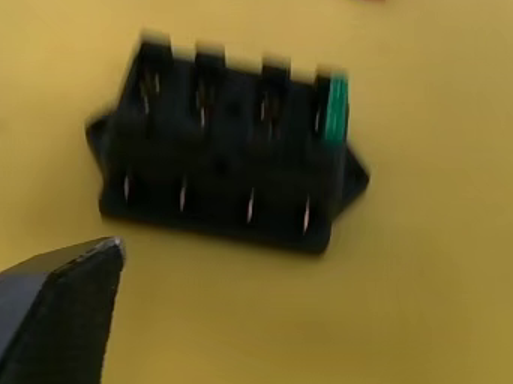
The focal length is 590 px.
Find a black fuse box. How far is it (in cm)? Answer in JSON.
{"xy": [212, 147], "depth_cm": 15.1}
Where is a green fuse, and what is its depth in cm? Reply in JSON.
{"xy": [335, 125], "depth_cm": 15.1}
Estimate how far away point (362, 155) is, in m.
0.190
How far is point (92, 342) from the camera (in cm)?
8.6
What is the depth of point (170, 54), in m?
0.162
